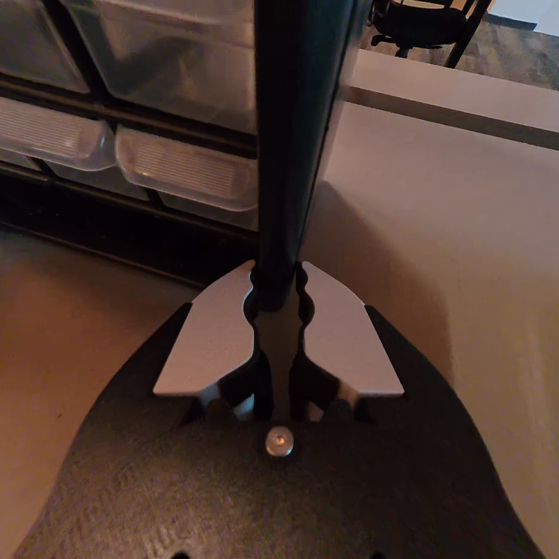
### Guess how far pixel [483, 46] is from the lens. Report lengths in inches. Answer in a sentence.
The camera is separated from pixel [483, 46] by 97.6 inches.

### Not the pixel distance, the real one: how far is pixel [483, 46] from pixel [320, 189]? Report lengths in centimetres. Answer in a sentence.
The 3D distance between pixel [483, 46] and pixel [320, 189] comes to 389.7 centimetres.

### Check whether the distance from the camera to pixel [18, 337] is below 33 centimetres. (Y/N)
Y

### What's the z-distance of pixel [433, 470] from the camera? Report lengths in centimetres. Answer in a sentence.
Pixel [433, 470] sits 4.6 centimetres from the camera.

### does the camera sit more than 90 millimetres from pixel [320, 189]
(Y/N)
Y

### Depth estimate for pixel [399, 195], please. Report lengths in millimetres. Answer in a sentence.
The estimated depth of pixel [399, 195] from the camera is 233 millimetres.

